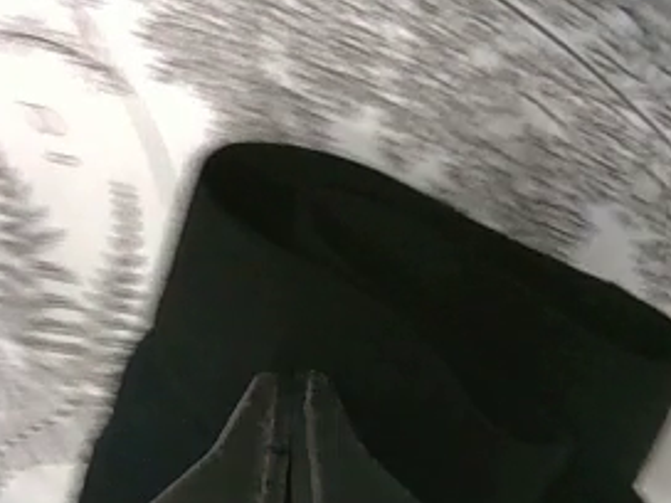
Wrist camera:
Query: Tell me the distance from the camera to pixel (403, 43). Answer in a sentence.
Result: It's roughly 0.159 m from the lens.
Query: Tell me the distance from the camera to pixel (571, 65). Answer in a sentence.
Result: It's about 0.150 m away.
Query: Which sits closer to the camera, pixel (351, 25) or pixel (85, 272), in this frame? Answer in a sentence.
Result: Pixel (351, 25) is nearer the lens.
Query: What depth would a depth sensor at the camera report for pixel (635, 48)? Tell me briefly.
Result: Estimated at 0.145 m.
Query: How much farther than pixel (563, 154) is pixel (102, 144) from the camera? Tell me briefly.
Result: Around 0.036 m deeper.
